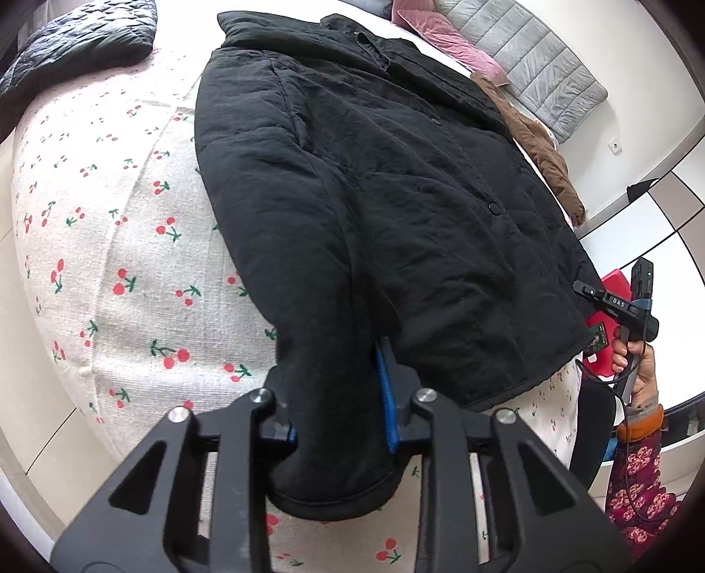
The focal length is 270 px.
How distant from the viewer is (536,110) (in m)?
1.129

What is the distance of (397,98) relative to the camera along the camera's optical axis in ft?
0.972

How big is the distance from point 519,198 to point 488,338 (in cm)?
28.6

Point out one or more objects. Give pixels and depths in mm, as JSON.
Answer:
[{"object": "bed", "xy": [110, 246], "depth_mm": 115}, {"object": "black coat", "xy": [375, 185], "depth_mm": 186}]

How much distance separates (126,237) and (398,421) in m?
0.167

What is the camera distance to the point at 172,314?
0.395 feet

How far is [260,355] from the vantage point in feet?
0.433

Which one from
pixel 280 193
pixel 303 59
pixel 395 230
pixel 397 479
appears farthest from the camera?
pixel 303 59

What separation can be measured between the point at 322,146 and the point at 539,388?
0.308m

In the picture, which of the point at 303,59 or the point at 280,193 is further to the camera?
the point at 303,59

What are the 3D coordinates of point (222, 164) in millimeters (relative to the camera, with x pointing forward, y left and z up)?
(130, 66, 66)

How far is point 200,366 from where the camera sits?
0.116 meters

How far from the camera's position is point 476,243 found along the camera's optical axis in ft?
0.651

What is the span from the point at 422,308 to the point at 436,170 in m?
0.141

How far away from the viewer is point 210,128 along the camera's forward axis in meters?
0.146

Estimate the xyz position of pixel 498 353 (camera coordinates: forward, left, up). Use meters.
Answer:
(0.168, -0.113, -0.050)

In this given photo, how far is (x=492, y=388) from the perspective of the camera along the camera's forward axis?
15.5 cm
